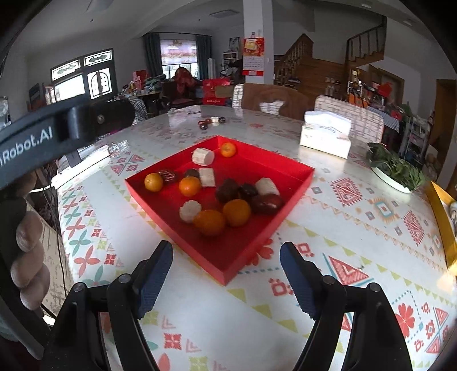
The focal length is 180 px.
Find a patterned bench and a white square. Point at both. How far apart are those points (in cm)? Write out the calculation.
Patterned bench: pixel (356, 228), depth ~ 20.9 cm
White square: pixel (206, 177), depth ~ 27.2 cm
Difference across the image ~ 24.2 cm
Depth difference = 27.2 - 20.9 = 6.3 cm
Distance = sqrt(difference across the image**2 + depth difference**2) = sqrt(24.2**2 + 6.3**2) = 25.0 cm
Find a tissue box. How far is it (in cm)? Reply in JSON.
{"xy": [326, 133], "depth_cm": 37.3}
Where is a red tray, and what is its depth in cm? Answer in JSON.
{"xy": [288, 182], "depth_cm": 29.7}
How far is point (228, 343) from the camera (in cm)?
11.8
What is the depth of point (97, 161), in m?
0.42
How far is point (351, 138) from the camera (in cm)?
52.7
